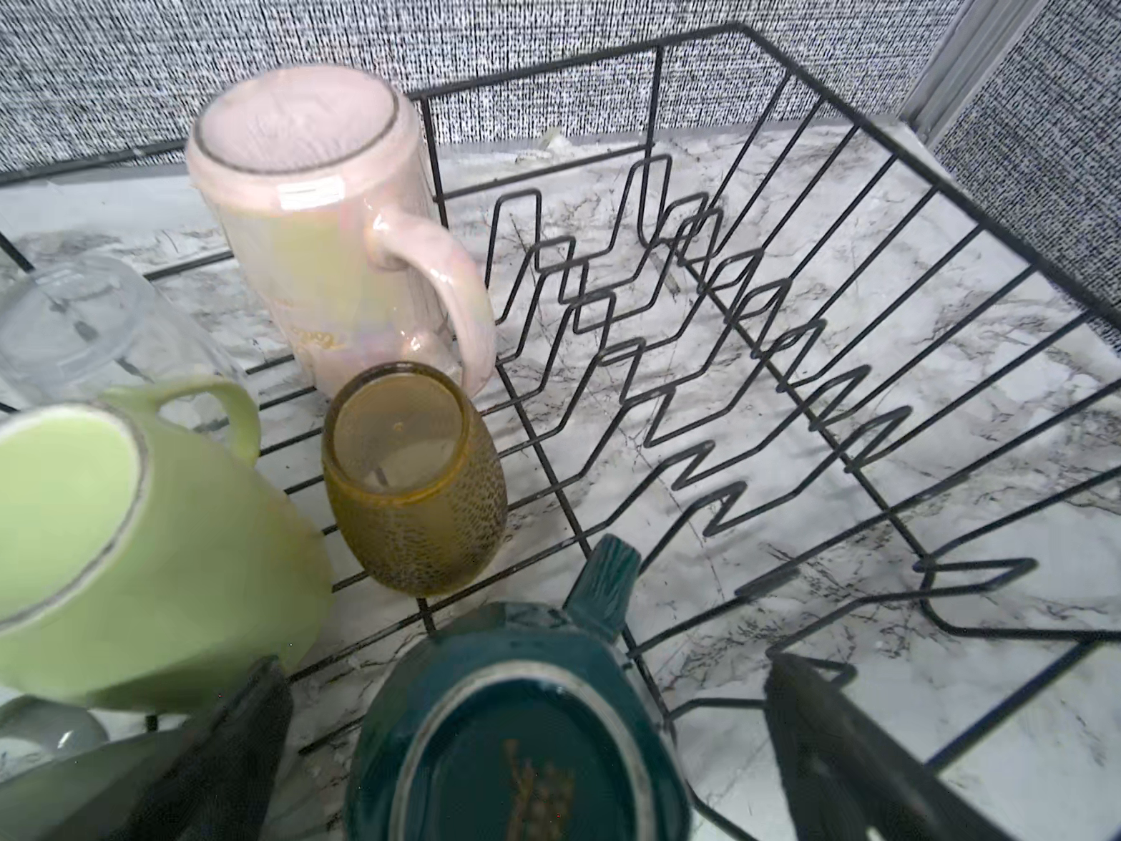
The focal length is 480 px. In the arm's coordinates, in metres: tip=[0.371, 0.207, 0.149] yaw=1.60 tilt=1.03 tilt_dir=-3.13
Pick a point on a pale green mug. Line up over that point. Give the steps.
Pale green mug: at (103, 565)
Where the gripper would land: (519, 686)
Offset right in the image ≈ -0.096 m
Offset up in the image ≈ 0.025 m
Image right, in the arm's axes = (cos(yaw), sin(yaw)) = (cos(1.60), sin(1.60)) = (-0.029, 1.000)
Image up, in the arm's axes = (-sin(yaw), cos(yaw)) = (-1.000, -0.029)
Move = offset right × image right + offset up × image up = -0.096 × (-0.029, 1.000) + 0.025 × (-1.000, -0.029) = (-0.022, -0.097) m
Target = tip + move = (0.371, 0.207) + (-0.022, -0.097) = (0.349, 0.110) m
Length of the move = √((-0.022)² + (-0.097)²) = 0.099 m
Already lined up (within 0.02 m)? 0.099 ≥ 0.02, so no
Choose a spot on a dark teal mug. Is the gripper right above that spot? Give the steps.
Dark teal mug: at (513, 759)
Where the gripper would land: (519, 686)
Offset right in the image ≈ -0.001 m
Offset up in the image ≈ -0.011 m
Image right, in the arm's axes = (cos(yaw), sin(yaw)) = (cos(1.60), sin(1.60)) = (-0.029, 1.000)
Image up, in the arm's axes = (-sin(yaw), cos(yaw)) = (-1.000, -0.029)
Move = offset right × image right + offset up × image up = -0.001 × (-0.029, 1.000) + (-0.011) × (-1.000, -0.029) = (0.011, -0.001) m
Target = tip + move = (0.371, 0.207) + (0.011, -0.001) = (0.382, 0.206) m
Length of the move = √(0.011² + (-0.001)²) = 0.011 m
Lined up (within 0.02 m)? 0.011 < 0.02, so yes
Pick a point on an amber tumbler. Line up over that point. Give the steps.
Amber tumbler: at (413, 469)
Where the gripper would land: (519, 686)
Offset right in the image ≈ -0.033 m
Offset up in the image ≈ 0.061 m
Image right, in the arm's axes = (cos(yaw), sin(yaw)) = (cos(1.60), sin(1.60)) = (-0.029, 1.000)
Image up, in the arm's axes = (-sin(yaw), cos(yaw)) = (-1.000, -0.029)
Move = offset right × image right + offset up × image up = -0.033 × (-0.029, 1.000) + 0.061 × (-1.000, -0.029) = (-0.060, -0.035) m
Target = tip + move = (0.371, 0.207) + (-0.060, -0.035) = (0.311, 0.172) m
Length of the move = √((-0.060)² + (-0.035)²) = 0.069 m
Already lined up (within 0.02 m)? 0.069 ≥ 0.02, so no
